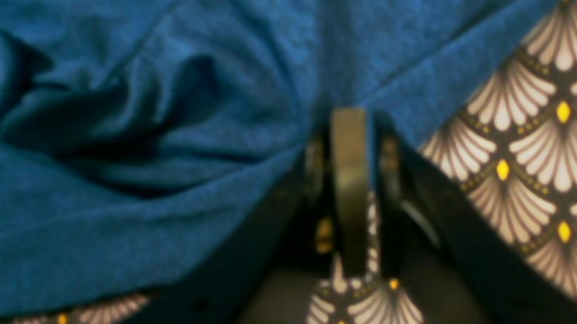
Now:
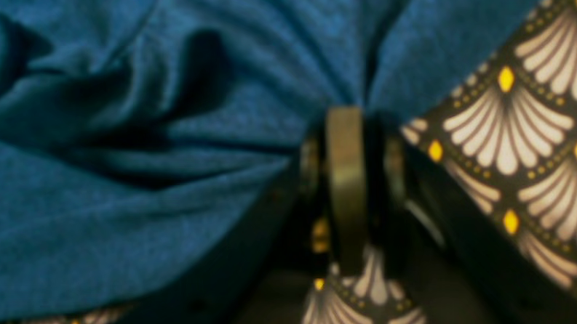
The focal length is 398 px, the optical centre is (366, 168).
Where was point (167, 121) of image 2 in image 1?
[158, 133]
